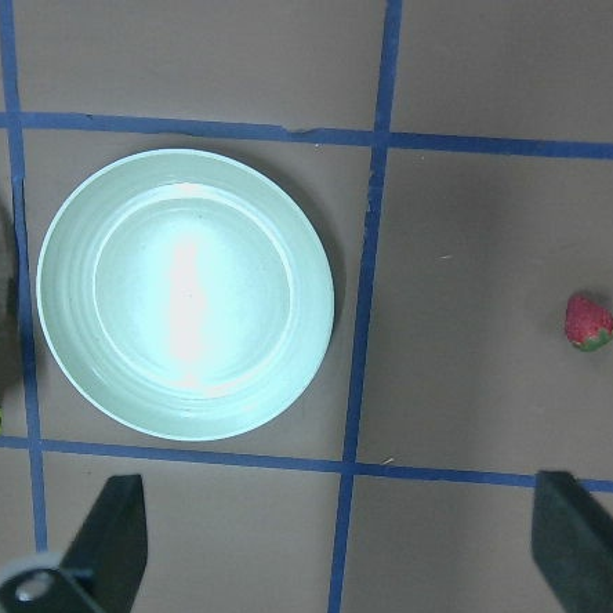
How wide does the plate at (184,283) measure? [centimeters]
It measures about 19.5 cm.
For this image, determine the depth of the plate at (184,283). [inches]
It's 17.2 in away.
